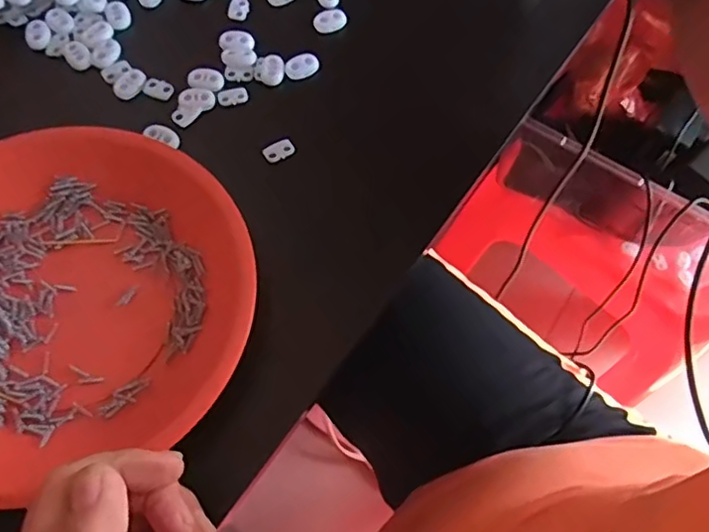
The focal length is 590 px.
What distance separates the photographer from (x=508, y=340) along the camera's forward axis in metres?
0.421

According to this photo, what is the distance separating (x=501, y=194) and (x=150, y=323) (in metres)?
0.487

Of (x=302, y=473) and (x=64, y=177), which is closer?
(x=64, y=177)

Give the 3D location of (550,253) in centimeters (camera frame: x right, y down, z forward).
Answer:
(23.3, -1.5, 70.4)

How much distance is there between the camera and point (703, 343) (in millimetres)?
672

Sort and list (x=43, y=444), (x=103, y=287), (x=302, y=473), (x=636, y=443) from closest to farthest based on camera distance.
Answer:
(x=43, y=444)
(x=103, y=287)
(x=636, y=443)
(x=302, y=473)

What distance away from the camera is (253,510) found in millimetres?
954

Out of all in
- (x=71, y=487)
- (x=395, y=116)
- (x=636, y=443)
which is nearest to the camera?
(x=71, y=487)

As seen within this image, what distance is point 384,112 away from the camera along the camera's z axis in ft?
2.016

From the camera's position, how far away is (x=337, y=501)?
946 mm

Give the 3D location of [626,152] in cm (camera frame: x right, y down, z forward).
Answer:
(31.9, -13.3, 69.8)

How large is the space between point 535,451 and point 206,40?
1.126ft

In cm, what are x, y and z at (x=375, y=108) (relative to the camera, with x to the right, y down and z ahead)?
(2.2, -16.3, 61.7)

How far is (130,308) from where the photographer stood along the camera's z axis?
0.318 metres

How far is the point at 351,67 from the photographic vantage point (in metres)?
0.602

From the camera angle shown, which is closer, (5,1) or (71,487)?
(71,487)

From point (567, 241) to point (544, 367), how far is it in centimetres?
31.0

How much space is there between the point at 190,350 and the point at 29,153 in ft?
0.486

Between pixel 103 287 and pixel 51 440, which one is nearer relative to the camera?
pixel 51 440

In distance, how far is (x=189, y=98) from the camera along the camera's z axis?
374 millimetres

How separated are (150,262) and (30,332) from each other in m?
0.069

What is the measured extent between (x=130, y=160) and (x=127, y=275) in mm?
66

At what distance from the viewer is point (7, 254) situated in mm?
326
